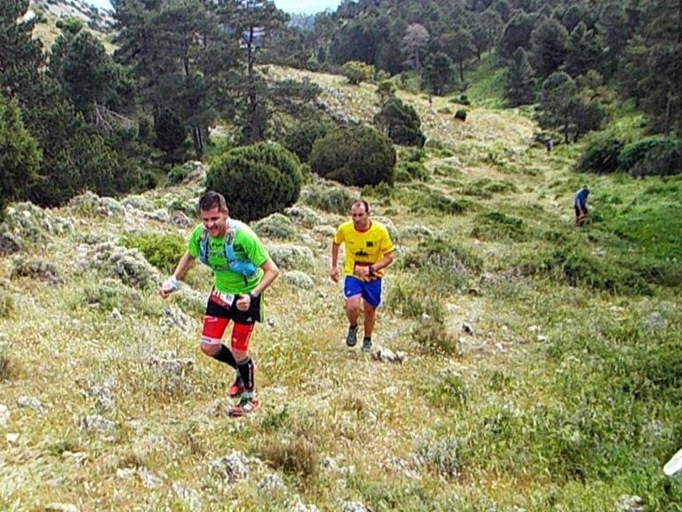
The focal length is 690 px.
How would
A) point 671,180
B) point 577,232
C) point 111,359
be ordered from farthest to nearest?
point 671,180 → point 577,232 → point 111,359

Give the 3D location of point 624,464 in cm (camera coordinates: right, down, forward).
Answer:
(207, 152, 505)

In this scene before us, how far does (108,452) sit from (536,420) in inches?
135

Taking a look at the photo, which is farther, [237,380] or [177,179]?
[177,179]

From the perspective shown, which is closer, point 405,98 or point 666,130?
point 666,130

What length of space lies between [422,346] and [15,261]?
19.6 ft

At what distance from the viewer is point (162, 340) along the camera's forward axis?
25.7 ft

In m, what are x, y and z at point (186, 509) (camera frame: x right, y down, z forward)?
(-0.96, 1.58, 4.33)

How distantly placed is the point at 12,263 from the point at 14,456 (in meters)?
5.87

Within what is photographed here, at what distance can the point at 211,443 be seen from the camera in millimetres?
5345

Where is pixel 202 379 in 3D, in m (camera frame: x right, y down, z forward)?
(-1.34, 1.19, 6.73)

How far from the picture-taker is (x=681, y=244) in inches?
661

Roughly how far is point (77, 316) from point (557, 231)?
1386 cm

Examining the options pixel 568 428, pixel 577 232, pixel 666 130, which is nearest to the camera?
pixel 568 428

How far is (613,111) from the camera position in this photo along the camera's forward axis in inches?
1943

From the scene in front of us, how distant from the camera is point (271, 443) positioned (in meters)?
5.24

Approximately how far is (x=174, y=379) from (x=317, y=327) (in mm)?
2830

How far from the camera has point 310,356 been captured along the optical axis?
7.73 meters

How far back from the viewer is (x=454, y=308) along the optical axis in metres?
10.7

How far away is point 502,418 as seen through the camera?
5902 millimetres

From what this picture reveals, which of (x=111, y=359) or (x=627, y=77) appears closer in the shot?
(x=111, y=359)

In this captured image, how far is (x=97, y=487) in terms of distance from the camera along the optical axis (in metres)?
4.58

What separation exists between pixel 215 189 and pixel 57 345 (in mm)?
11509
